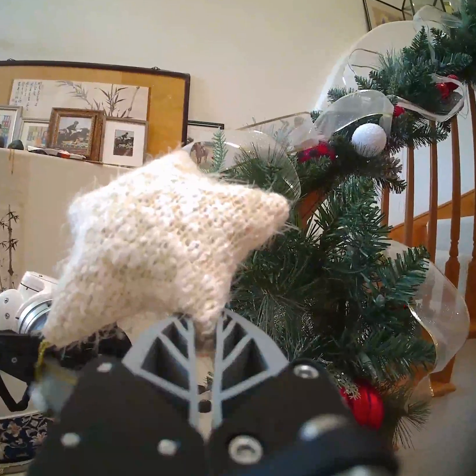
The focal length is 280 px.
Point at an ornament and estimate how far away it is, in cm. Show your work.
Position in the image: (370, 136)
Edge pixels: (351, 140), (386, 140)
Apparent size = 386 - 351 = 35 px
Physical size ≈ 7.0 cm
Distance from the camera = focal length · physical size / apparent size = 280 · 7.0 / 35 = 56.0 cm
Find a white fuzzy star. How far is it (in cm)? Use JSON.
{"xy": [161, 238], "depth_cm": 11.6}
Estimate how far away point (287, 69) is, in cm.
197.4
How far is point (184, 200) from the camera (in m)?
0.123
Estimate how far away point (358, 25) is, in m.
2.065
